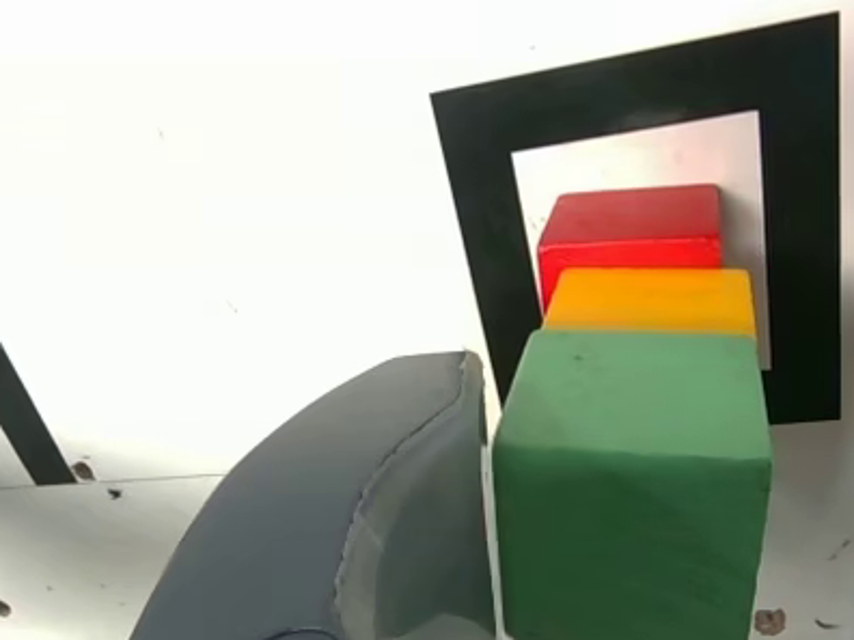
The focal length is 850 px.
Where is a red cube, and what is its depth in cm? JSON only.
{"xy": [663, 227], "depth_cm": 19.0}
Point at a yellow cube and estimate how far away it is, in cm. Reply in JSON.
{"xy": [596, 298], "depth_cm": 16.5}
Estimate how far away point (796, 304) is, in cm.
22.4
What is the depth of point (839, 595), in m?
0.270
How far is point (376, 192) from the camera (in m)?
0.232
